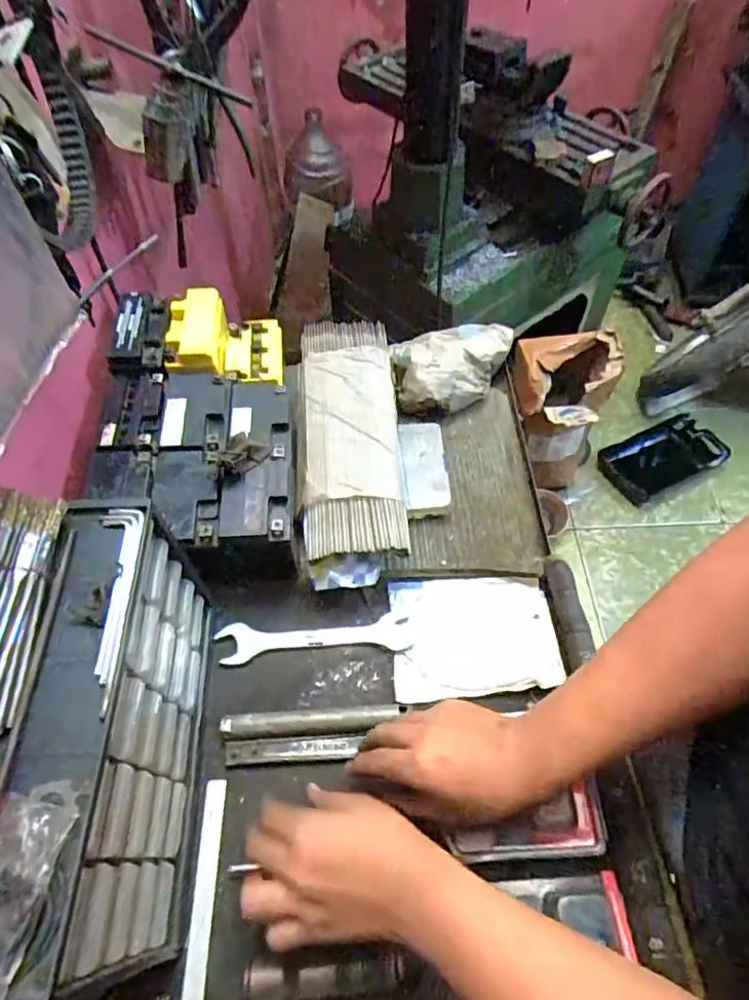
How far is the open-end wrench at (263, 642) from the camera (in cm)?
59.7
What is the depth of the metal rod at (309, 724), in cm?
54.4
